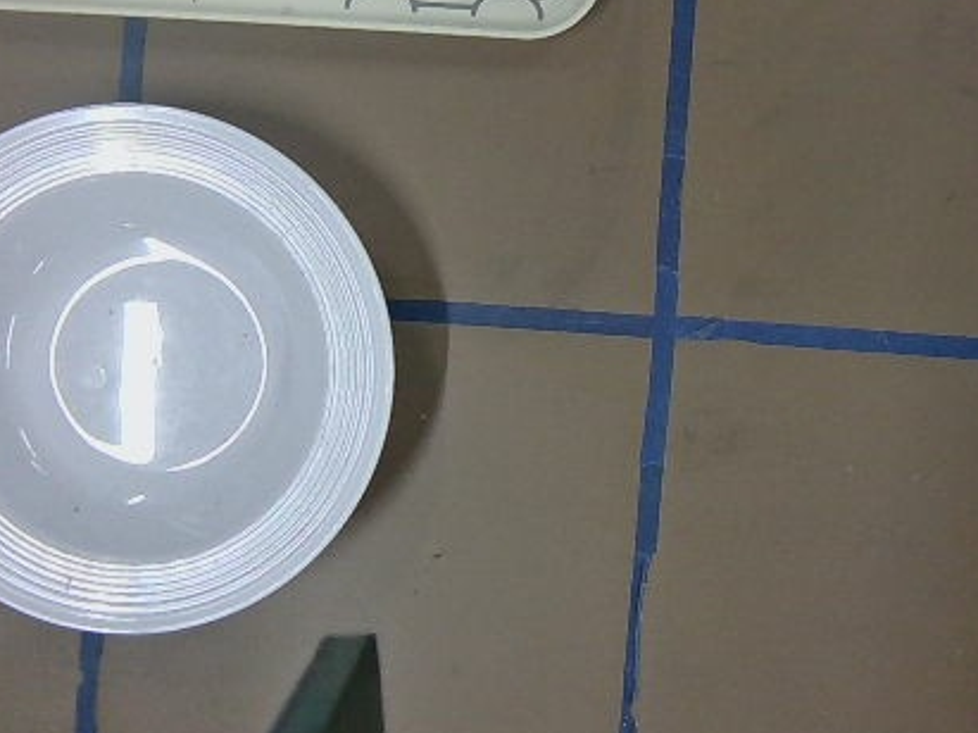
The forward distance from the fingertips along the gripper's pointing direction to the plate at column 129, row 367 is 0.328 m.
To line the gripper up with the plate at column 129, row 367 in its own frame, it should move 0.234 m to the left and 0.029 m down.
